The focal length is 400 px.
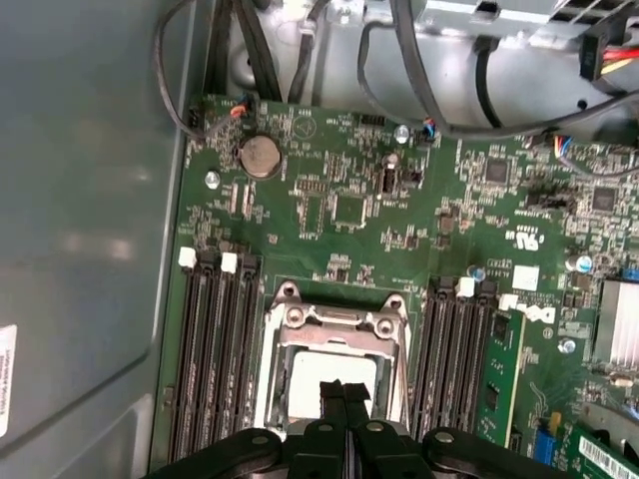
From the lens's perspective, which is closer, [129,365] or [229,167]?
[129,365]

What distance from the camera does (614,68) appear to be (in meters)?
0.172

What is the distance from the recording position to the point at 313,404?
0.653 ft

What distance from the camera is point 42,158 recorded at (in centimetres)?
10.7

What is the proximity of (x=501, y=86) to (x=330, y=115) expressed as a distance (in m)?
0.097

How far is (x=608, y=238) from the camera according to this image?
8.08 inches

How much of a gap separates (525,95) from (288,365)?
0.196 metres

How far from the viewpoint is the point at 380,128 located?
0.663ft

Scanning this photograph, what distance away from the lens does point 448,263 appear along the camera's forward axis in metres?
0.206

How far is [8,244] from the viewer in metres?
0.099

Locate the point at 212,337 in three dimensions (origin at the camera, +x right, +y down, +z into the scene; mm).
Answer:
(-55, 48, 203)

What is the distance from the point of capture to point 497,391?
7.30 inches

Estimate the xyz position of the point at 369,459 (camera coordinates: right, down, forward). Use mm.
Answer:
(12, 51, 92)

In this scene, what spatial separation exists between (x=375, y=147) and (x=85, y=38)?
13.3 cm

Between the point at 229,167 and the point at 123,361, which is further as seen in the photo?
the point at 229,167

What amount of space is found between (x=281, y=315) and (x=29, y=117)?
0.135m

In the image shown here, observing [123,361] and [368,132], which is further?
[368,132]

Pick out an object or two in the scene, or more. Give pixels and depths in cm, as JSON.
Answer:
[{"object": "cpu", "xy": [329, 372], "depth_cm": 19.9}, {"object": "green motherboard", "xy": [339, 200], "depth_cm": 20.5}]
